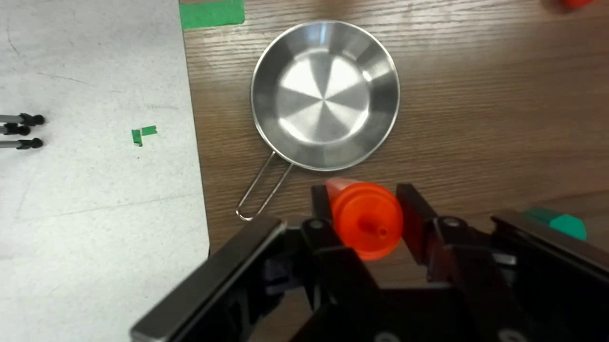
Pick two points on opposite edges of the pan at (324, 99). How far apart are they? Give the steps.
Real size ≈ 12.7 cm
Opposite edges: (253, 116), (389, 132)
Size in pixels = √((389 - 253)² + (132 - 116)²) = 137 px
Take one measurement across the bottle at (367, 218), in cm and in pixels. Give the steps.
Real size ≈ 3.6 cm
Opposite edges: (360, 181), (376, 259)
Size in pixels = √((376 - 360)² + (259 - 181)²) = 80 px
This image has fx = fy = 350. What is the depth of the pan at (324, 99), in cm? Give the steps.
Depth = focal length × real size / size in pixels = 350 × 12.7 / 137 = 32.4 cm
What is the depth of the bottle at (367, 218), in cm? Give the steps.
Depth = focal length × real size / size in pixels = 350 × 3.6 / 80 = 15.8 cm
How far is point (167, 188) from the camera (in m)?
1.020
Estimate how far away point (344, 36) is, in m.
0.323
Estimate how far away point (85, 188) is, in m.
1.002
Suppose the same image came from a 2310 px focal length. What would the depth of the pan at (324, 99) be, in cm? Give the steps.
Depth = focal length × real size / size in pixels = 2310 × 12.7 / 137 = 214.1 cm
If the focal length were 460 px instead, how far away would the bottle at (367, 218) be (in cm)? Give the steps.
Depth = focal length × real size / size in pixels = 460 × 3.6 / 80 = 20.7 cm
